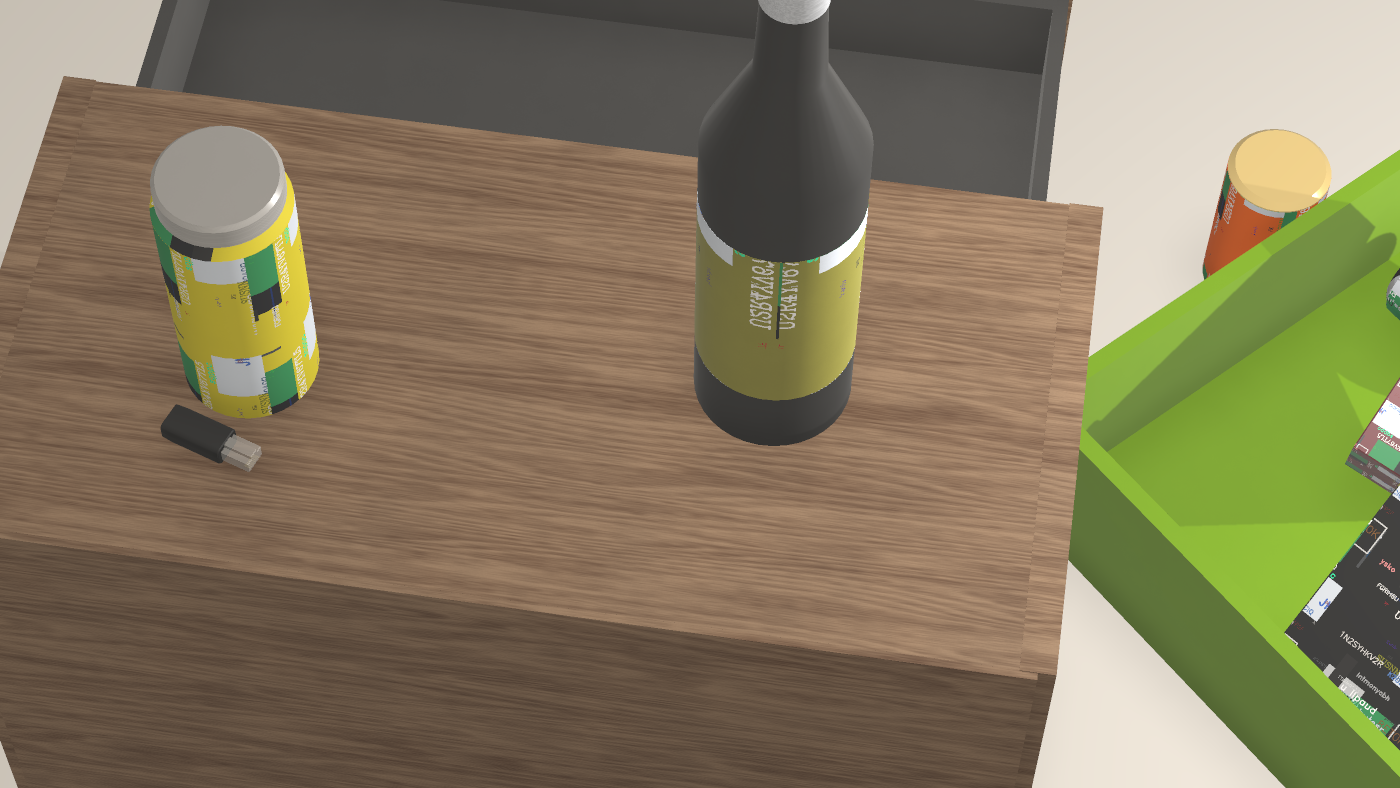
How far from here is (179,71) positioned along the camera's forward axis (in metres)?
1.739

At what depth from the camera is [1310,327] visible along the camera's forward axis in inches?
83.89

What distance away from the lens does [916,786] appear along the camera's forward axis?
1569 millimetres

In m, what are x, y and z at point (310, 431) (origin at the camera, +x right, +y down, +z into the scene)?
(-0.185, 0.018, 1.531)

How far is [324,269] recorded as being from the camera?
1582 mm

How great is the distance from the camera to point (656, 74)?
1.762 meters

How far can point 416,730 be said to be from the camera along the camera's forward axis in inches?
62.98

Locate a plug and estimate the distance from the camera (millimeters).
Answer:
[209,438], 1514 millimeters

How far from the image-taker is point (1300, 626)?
196.5 cm

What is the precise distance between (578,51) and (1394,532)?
0.584 metres

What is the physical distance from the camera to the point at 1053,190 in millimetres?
2194

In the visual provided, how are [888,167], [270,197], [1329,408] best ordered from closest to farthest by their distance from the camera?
[270,197], [888,167], [1329,408]

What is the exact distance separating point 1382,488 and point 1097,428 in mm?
192

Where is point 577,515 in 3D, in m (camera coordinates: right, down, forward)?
(-0.057, 0.057, 1.507)

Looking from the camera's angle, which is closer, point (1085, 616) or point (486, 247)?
point (486, 247)

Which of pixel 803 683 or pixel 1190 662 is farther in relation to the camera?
pixel 1190 662

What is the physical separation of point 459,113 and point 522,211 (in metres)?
0.161

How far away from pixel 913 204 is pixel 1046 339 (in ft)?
0.333
